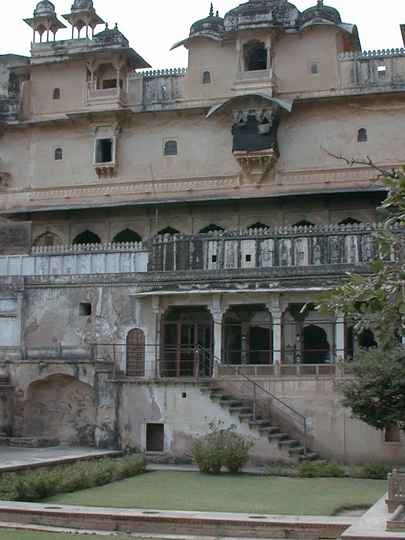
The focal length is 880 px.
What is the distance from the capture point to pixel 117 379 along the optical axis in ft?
83.5

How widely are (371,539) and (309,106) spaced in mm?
24244

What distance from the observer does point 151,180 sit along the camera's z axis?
34316 mm

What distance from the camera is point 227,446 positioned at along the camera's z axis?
21.4m

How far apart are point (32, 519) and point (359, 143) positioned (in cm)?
2139

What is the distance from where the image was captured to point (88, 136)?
118 feet

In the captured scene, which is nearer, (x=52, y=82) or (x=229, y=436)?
(x=229, y=436)

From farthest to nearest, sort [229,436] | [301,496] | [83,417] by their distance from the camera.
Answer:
[83,417]
[229,436]
[301,496]

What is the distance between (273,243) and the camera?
26.9 meters

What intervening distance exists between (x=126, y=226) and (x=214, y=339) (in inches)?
379

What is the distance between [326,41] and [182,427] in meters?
16.8

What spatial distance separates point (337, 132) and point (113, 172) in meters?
9.01

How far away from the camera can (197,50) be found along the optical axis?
1375 inches

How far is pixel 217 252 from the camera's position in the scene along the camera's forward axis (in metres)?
27.5

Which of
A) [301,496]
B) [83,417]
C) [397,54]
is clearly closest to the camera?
[301,496]

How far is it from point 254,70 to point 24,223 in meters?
10.9

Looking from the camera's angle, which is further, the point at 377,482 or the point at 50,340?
the point at 50,340

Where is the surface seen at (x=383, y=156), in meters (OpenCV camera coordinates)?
(6.56, -4.14, 31.84)

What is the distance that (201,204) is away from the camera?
33.1 metres

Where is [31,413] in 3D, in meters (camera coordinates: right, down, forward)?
(-5.16, 4.34, 26.58)

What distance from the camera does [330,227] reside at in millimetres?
26982

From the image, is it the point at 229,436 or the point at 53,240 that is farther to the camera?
the point at 53,240

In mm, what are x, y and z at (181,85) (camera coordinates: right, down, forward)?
(-835, -7348, 34934)
